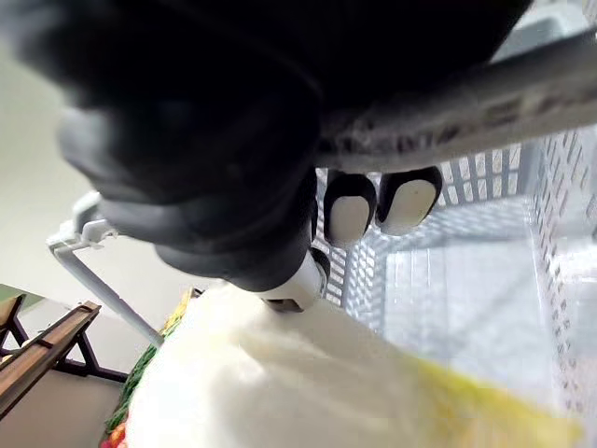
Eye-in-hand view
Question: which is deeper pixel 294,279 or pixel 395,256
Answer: pixel 395,256

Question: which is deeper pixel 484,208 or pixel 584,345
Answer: pixel 484,208

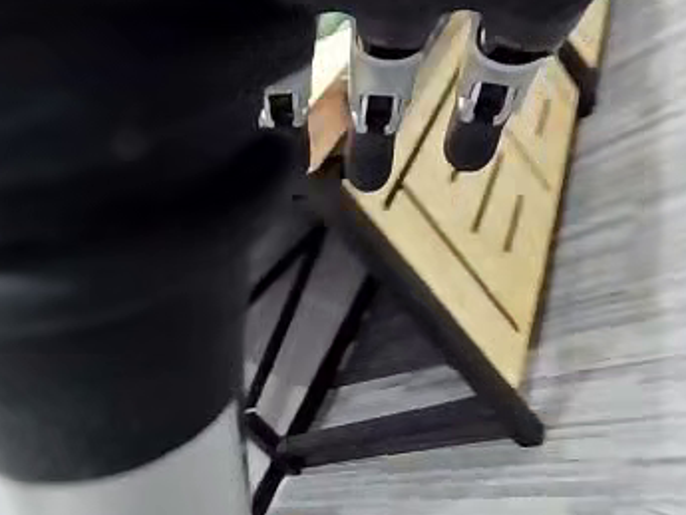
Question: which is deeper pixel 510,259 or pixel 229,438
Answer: pixel 510,259

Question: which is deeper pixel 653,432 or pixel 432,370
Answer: pixel 432,370

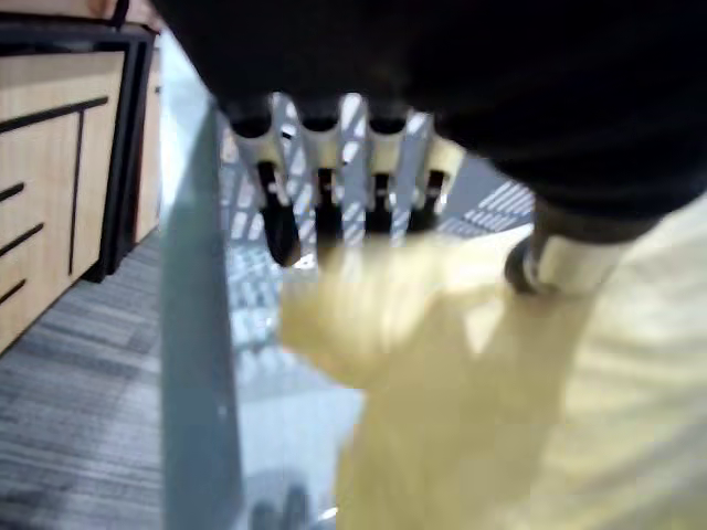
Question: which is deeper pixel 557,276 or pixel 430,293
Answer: pixel 430,293

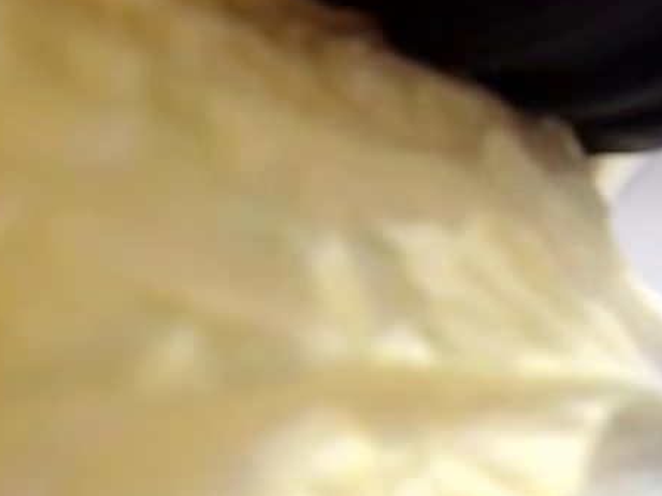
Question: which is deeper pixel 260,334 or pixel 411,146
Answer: pixel 411,146

